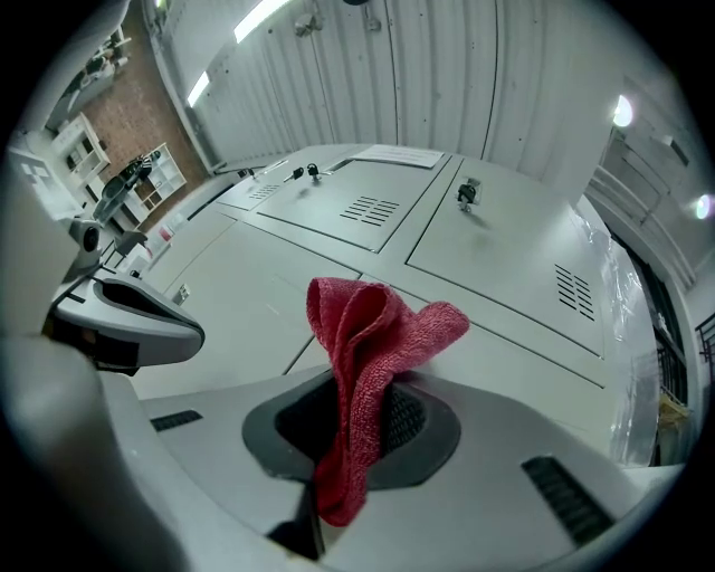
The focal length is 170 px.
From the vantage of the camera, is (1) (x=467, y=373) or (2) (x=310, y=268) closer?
(1) (x=467, y=373)

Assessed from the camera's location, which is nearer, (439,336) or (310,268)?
(439,336)

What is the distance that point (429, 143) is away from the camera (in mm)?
1129

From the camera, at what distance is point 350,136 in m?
1.460

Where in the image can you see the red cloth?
(363, 370)

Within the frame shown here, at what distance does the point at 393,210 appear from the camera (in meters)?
0.222

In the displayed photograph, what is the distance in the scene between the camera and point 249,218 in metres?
0.274

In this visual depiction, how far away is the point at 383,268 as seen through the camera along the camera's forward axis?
0.547 feet

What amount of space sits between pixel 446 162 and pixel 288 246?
15.76 inches

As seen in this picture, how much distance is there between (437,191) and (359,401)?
0.300m

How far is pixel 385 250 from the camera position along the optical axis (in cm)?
18.0

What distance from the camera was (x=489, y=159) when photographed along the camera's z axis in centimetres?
93.1

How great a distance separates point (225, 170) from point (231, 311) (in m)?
4.926

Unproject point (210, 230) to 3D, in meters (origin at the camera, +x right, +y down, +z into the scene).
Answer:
(-0.310, -0.106, 0.283)

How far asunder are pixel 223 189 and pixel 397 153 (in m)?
4.458

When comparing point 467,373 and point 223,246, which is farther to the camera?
point 223,246

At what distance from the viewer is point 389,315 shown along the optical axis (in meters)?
0.082

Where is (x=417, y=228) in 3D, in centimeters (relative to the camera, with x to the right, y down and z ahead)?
(7.4, -6.4, 19.5)
